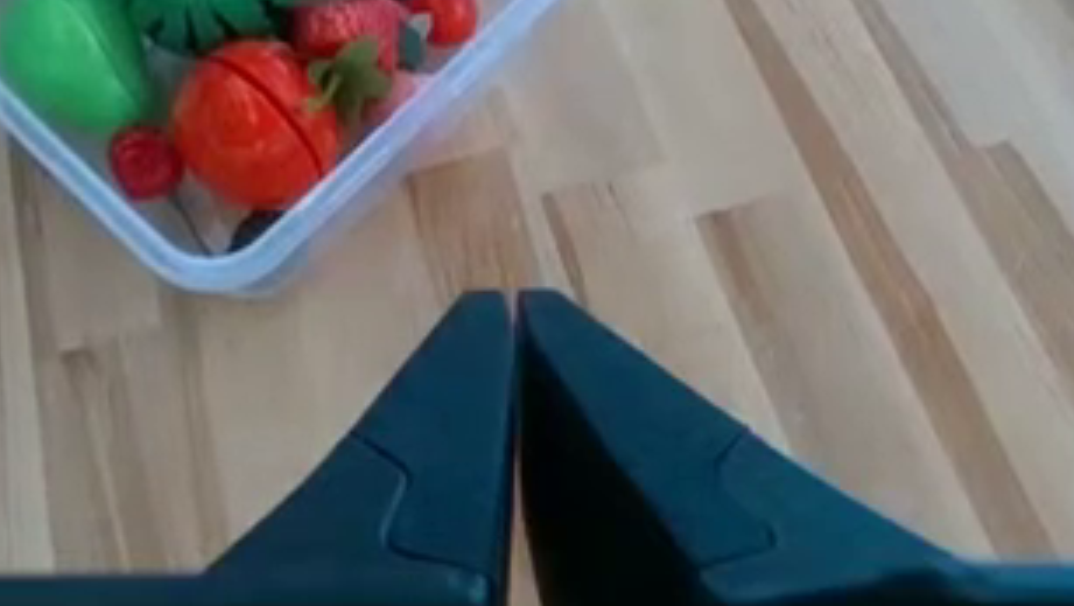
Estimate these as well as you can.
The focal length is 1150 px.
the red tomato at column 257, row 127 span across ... 47 mm
